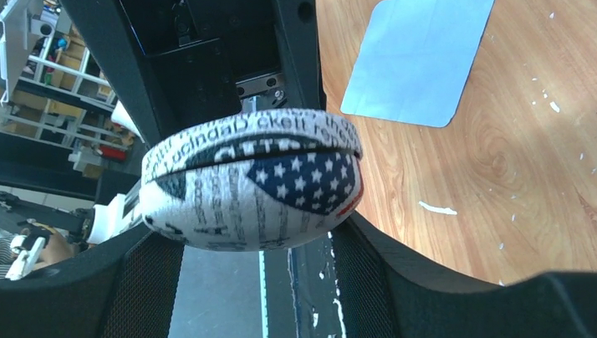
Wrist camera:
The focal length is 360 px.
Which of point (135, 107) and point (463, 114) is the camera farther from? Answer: Point (463, 114) is more distant.
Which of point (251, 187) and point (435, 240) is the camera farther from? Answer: Point (435, 240) is more distant.
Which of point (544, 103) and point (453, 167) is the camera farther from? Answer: Point (453, 167) is more distant.
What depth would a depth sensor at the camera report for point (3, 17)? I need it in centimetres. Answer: Maybe 70.1 centimetres.
